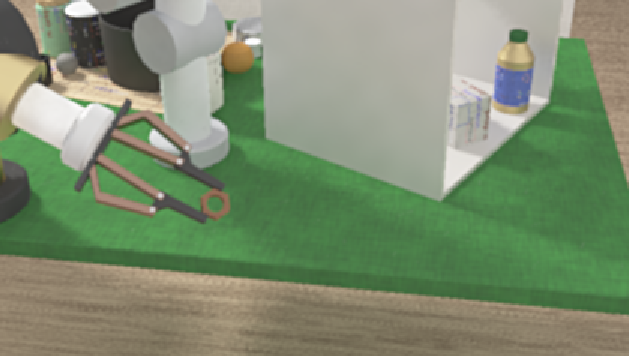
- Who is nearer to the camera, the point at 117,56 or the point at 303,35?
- The point at 303,35.
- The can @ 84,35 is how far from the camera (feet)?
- Roughly 5 feet.
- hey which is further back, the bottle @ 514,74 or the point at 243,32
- The point at 243,32.
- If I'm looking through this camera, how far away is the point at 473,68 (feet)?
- Roughly 5 feet.
